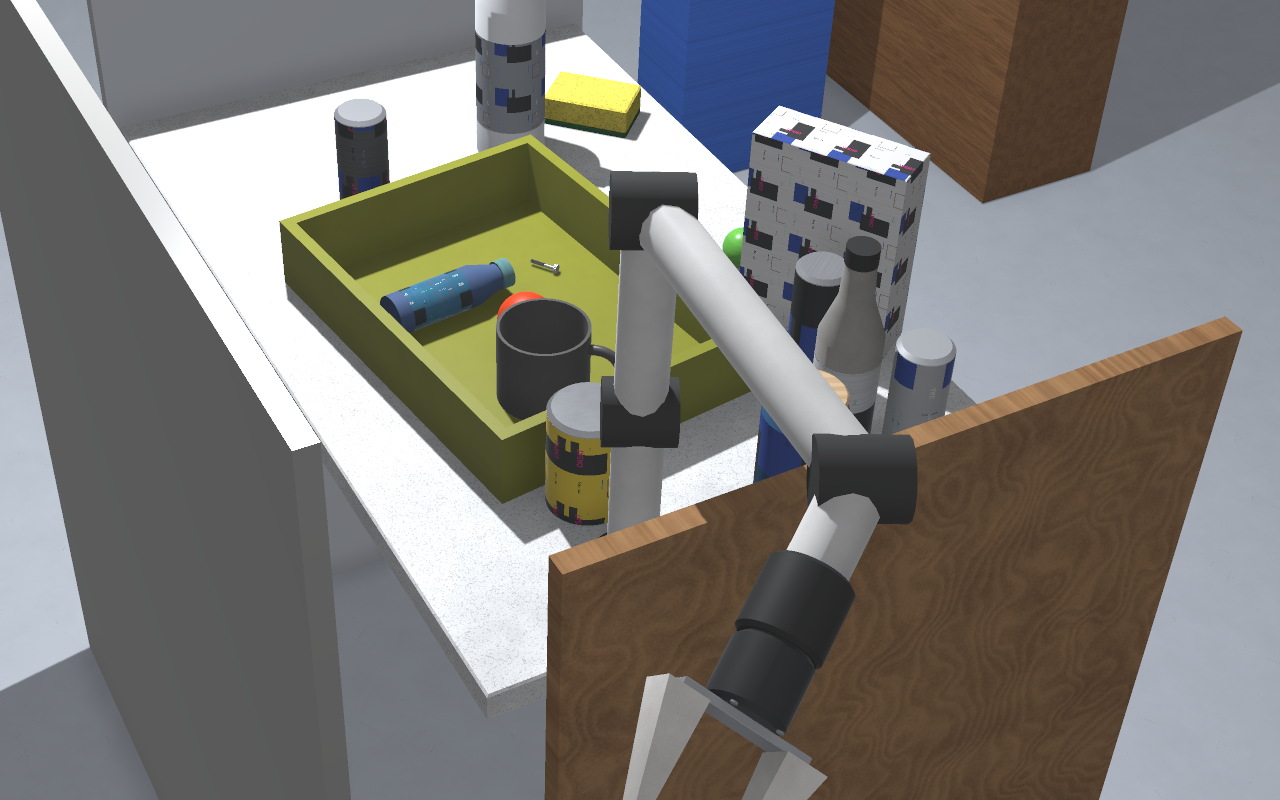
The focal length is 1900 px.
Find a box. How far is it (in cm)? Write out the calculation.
Position in the image: (828, 206)
Endpoints: (745, 218), (915, 246)
Apparent size = √((915 - 745)² + (246 - 218)²) = 172 px
True size ≈ 16.6 cm
Depth = focal length · true size / apparent size = 1900 · 16.6 / 172 = 183.4 cm
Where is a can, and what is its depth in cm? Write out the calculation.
Position in the image: (919, 379)
Endpoints: (891, 378), (949, 388)
Apparent size = √((949 - 891)² + (388 - 378)²) = 59 px
True size ≈ 5.2 cm
Depth = focal length · true size / apparent size = 1900 · 5.2 / 59 = 167.5 cm
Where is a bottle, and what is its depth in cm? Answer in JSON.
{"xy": [447, 294], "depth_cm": 186.2}
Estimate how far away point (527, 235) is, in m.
2.008
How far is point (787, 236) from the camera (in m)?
1.834
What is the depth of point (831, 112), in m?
3.790
